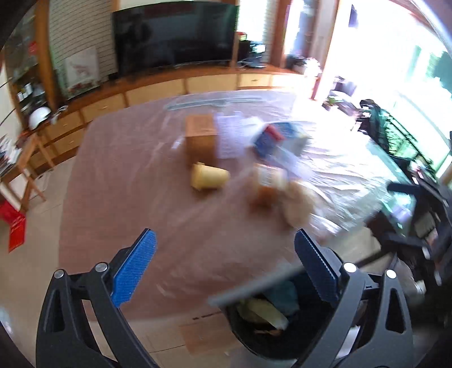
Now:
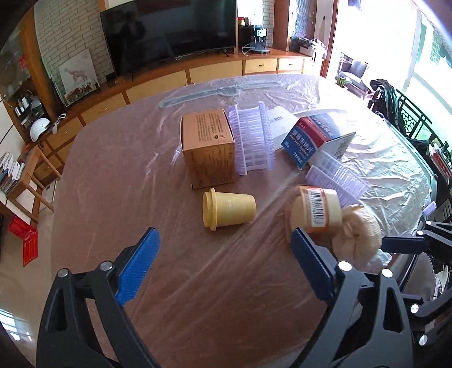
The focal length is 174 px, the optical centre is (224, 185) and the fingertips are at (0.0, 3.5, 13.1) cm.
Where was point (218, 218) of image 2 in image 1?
[203, 181]
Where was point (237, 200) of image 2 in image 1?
[217, 171]
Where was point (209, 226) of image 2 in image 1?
[197, 187]
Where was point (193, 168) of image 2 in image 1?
[189, 151]
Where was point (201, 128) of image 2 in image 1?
[196, 124]
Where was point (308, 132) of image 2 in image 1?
[270, 133]
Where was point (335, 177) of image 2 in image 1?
[287, 165]
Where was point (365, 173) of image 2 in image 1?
[322, 169]
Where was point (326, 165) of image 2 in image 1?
[282, 156]
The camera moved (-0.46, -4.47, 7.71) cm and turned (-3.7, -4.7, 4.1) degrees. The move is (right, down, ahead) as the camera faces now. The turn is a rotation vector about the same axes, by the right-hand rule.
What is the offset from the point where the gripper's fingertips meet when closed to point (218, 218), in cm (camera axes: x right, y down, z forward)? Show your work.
Match in image 1: (203, 181)
Lens distortion: small
Without the rotation = (203, 181) rotated by (3.7, 4.7, -4.1) degrees = (217, 171)
Parallax in y = 171 − 218 = -47 px
Pixels from centre = 171 − 185 = -14 px
Depth = (focal length × move down − pixels from centre × move ahead) / parallax = (174 × (-4.47) − (-14) × 7.71) / (-47) = (-777.78 − (-107.94)) / (-47) = -669.84 / (-47) = 14.3 cm
Right of the camera = (x − centre x) × depth / focal length = (218 − 224) × 14.3 / 174 = -0.5 cm
Down from the camera = (y − centre y) × depth / focal length = (218 − 185) × 14.3 / 174 = 2.7 cm
From the fingertips = (right, down, depth) − fingertips = (-0.5, 2.7, 14.3) − (0.0, 3.5, 13.1) = (-0.5, -0.8, 1.2) cm
Between the fingers? maybe
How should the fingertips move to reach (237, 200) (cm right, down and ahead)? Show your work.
Match in image 1: (217, 171)
Lens distortion: small
Without the rotation = (217, 171) rotated by (3.7, 4.7, -4.1) degrees = (230, 160)
Parallax in y = 160 − 200 = -40 px
Pixels from centre = 160 − 185 = -25 px
Depth = (focal length × move down − pixels from centre × move ahead) / parallax = (174 × (-4.47) − (-25) × 7.71) / (-40) = (-777.78 − (-192.75)) / (-40) = -585.03 / (-40) = 14.6 cm
Right of the camera = (x − centre x) × depth / focal length = (237 − 224) × 14.6 / 174 = 1.1 cm
Down from the camera = (y − centre y) × depth / focal length = (200 − 185) × 14.6 / 174 = 1.3 cm
From the fingertips = (right, down, depth) − fingertips = (1.1, 1.3, 14.6) − (0.0, 3.5, 13.1) = (1.1, -2.2, 1.5) cm
Between the fingers? no
